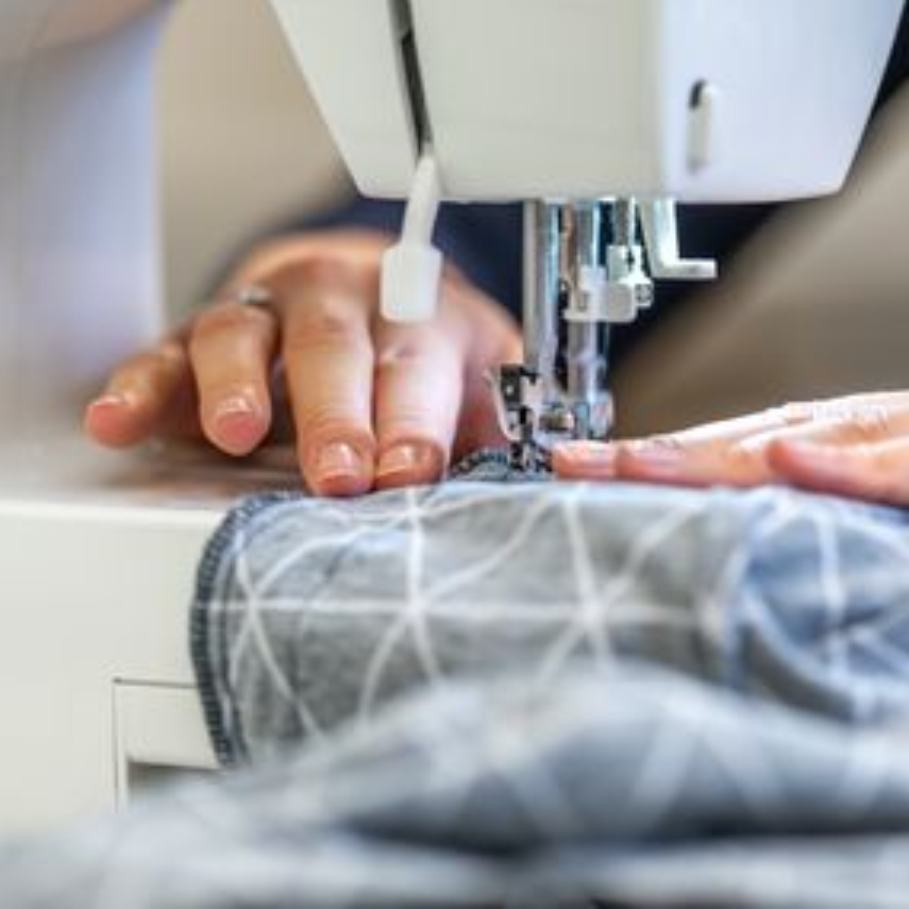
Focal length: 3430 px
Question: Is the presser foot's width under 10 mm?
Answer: no

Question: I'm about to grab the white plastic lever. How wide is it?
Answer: 12 mm

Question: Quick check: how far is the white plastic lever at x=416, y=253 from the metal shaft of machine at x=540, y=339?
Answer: 35 mm

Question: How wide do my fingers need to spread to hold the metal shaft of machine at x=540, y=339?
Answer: 8 mm

